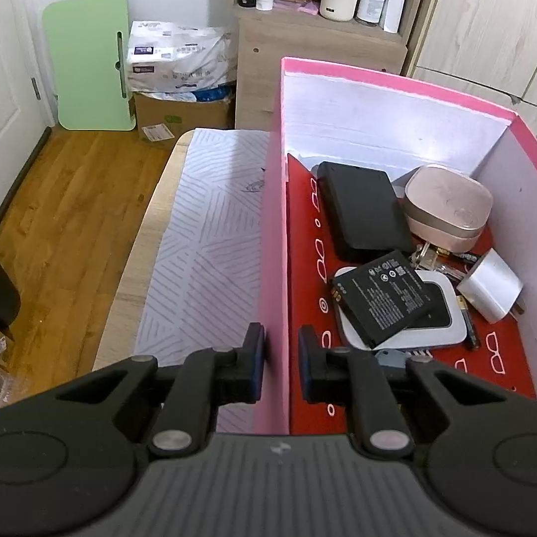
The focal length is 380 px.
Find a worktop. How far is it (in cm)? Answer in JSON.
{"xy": [204, 258], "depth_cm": 26.1}
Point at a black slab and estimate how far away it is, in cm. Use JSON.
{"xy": [363, 211], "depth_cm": 26.9}
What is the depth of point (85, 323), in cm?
87.9
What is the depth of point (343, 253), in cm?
25.6
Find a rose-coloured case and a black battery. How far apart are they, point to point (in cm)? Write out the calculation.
Rose-coloured case: at (449, 206), depth ≈ 27.9 cm
Black battery: at (378, 301), depth ≈ 22.8 cm
Offset across the image ≈ 9.6 cm
Depth offset = 27.9 − 22.8 = 5.1 cm
Distance = √(offset across the image² + depth offset²) = √(9.6² + 5.1²) = 10.9 cm
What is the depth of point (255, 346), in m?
0.11
